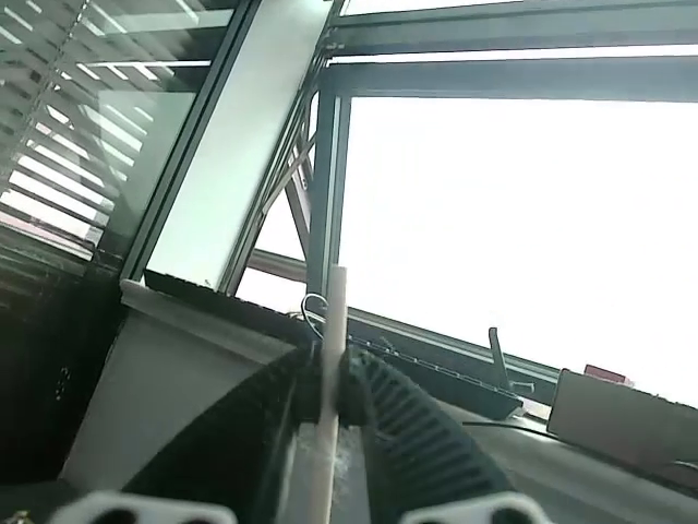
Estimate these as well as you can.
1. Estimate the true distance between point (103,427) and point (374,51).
I'd say 68.1 centimeters.
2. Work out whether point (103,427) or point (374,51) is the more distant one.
It would be point (374,51).
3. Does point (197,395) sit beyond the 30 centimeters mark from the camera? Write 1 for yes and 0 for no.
1
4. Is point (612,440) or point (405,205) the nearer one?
Point (612,440) is nearer the lens.
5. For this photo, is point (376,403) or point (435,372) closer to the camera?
That would be point (376,403).
